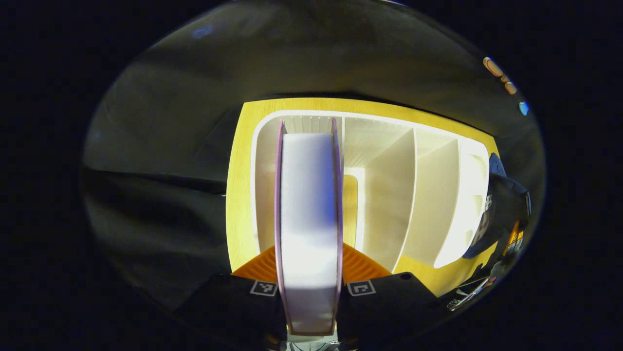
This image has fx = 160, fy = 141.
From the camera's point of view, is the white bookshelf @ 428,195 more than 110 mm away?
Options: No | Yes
Yes

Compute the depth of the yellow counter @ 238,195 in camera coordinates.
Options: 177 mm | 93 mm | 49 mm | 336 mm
336 mm

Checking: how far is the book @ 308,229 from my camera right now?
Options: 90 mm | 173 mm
90 mm

